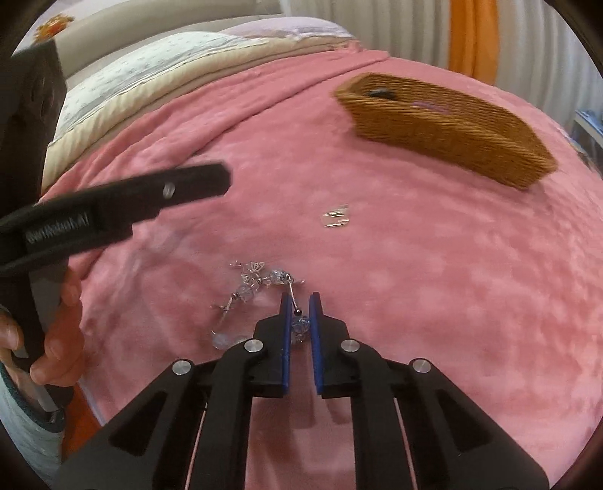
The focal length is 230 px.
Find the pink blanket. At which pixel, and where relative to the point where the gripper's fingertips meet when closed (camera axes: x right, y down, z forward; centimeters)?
(433, 283), offset (8.4, -1.2, 0.1)

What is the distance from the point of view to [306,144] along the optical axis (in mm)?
251

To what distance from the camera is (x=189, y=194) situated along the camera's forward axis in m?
0.100

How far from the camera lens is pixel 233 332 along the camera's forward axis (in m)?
0.123

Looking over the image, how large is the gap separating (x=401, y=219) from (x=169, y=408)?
0.179 meters

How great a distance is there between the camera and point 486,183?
0.618ft

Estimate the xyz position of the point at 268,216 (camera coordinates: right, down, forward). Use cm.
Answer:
(-2.5, -2.2, 18.1)

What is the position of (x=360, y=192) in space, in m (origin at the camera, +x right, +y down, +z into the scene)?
(0.051, -0.045, 0.191)

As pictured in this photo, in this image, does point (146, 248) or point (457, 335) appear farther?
point (146, 248)

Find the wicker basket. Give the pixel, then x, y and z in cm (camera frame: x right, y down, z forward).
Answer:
(445, 127), at (14.1, -11.5, 17.4)

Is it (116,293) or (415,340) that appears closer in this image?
(415,340)

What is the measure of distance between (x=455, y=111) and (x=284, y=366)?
15.97 inches

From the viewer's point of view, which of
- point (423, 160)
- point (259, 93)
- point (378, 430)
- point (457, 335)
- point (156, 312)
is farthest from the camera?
point (259, 93)

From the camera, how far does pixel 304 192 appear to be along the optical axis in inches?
7.72

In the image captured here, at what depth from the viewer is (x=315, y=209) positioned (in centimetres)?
18.3

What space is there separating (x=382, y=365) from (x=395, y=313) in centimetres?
6.4

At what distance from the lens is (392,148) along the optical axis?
23.5cm

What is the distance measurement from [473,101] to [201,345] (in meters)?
0.454

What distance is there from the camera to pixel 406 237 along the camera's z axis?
0.511 feet
